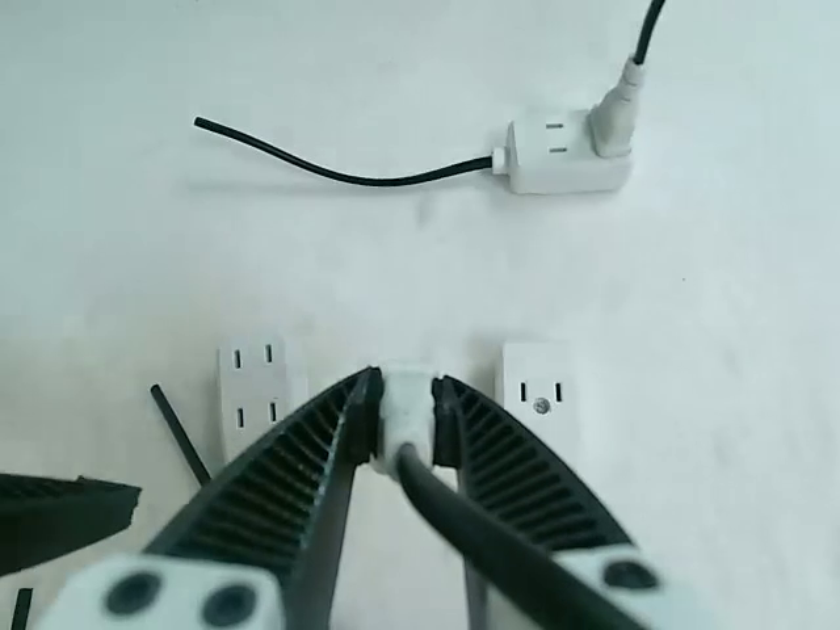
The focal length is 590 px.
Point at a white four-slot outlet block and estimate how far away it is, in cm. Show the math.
Location: (252, 390)
Opposite edges: (219, 401), (291, 396)
Size in pixels = sqrt((291 - 219)^2 + (401 - 396)^2) = 72 px
Actual size ≈ 2.6 cm
Distance = focal length * actual size / size in pixels = 590 * 2.6 / 72 = 21.3 cm
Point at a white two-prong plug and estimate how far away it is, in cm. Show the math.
Location: (404, 412)
Opposite edges: (380, 420), (435, 426)
Size in pixels = sqrt((435 - 380)^2 + (426 - 420)^2) = 55 px
Actual size ≈ 1.1 cm
Distance = focal length * actual size / size in pixels = 590 * 1.1 / 55 = 11.8 cm
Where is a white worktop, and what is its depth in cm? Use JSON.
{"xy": [131, 264], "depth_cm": 27.1}
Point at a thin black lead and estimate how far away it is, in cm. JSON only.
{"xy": [379, 183], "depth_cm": 26.5}
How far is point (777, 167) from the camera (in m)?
0.247
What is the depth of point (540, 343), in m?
0.215
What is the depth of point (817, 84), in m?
0.259
